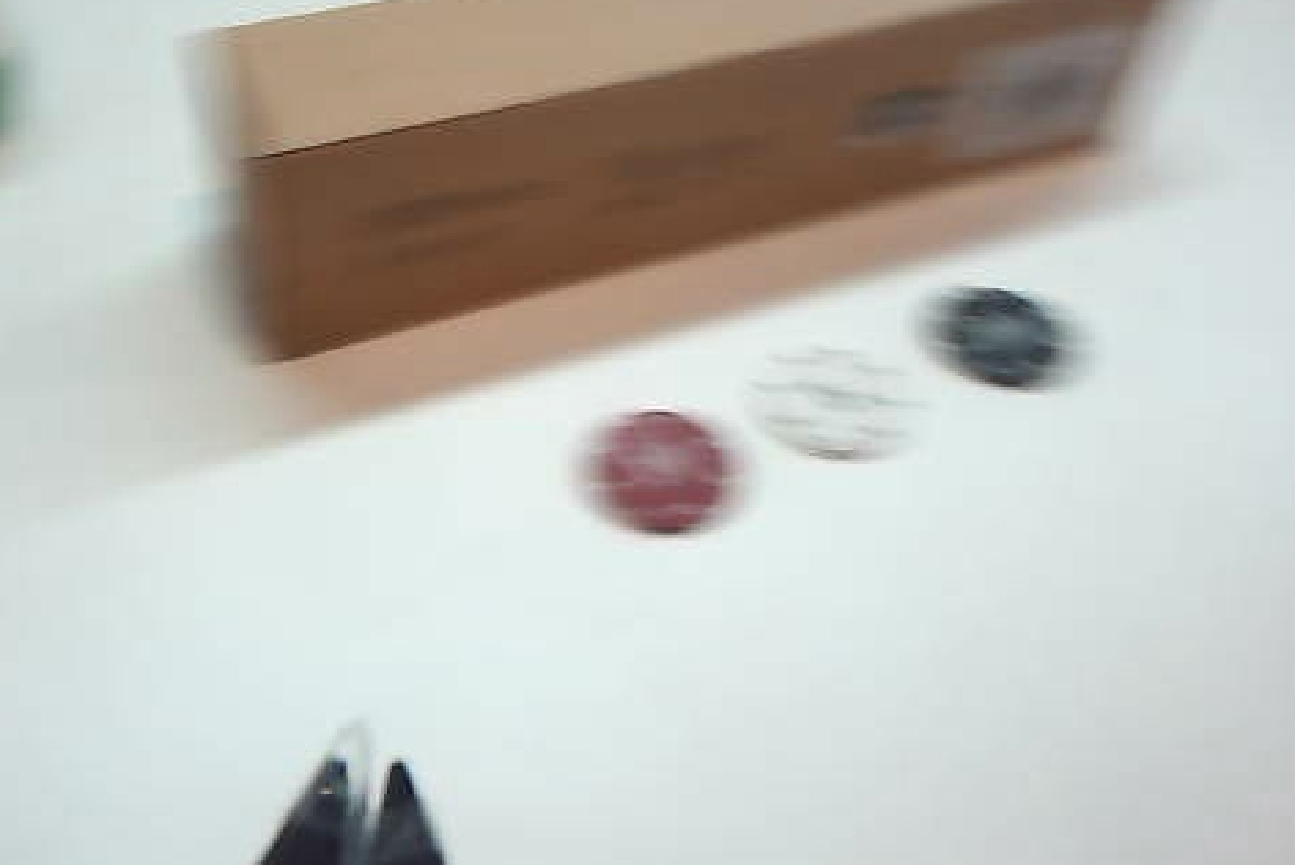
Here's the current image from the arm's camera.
Which object is smaller, the long brown rectangular box located at (467, 146) or the dark red chip located at (662, 462), in terms of real physical size?

the dark red chip

in this photo, which way does the long brown rectangular box located at (467, 146) have to slide to end up at the white chip located at (832, 405): right or left?

right

Given that the dark red chip located at (662, 462) won't move, must the long brown rectangular box located at (467, 146) go left or right to reach it?

right

So the gripper opens to 3 centimeters. Is the white chip located at (832, 405) narrow enough for it? (yes/no)

no

With respect to the image's vertical axis, is the white chip located at (832, 405) displaced down or up from the long brown rectangular box located at (467, 146)?

down

